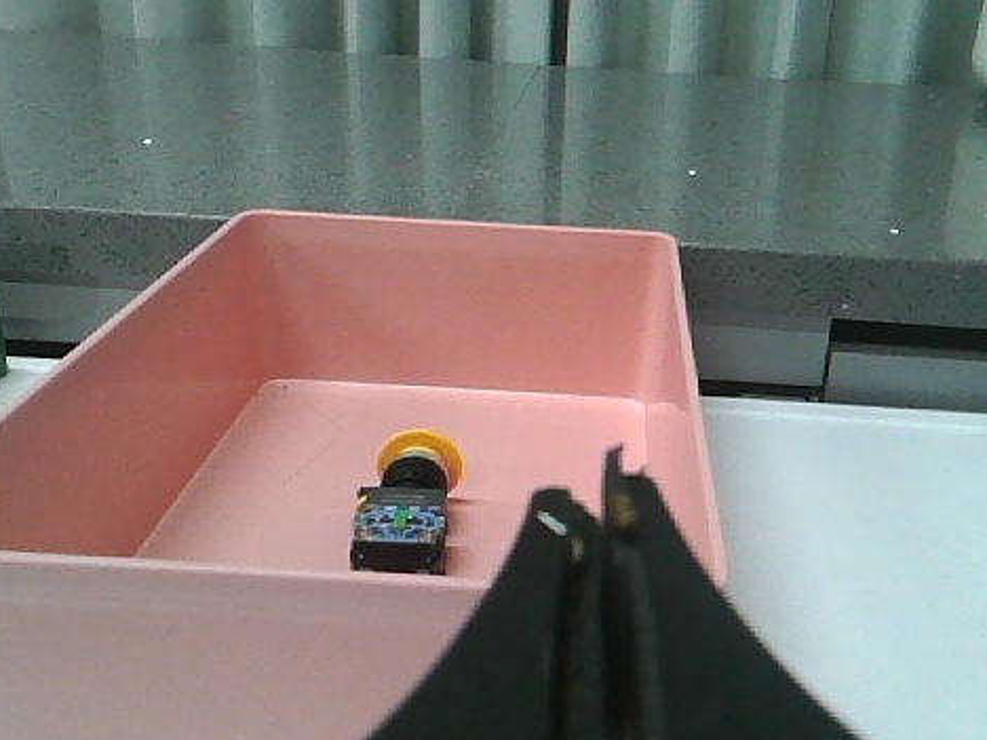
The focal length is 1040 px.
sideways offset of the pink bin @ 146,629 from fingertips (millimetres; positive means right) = -122
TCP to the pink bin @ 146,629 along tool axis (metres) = 0.14
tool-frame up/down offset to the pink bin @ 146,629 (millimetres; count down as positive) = 119
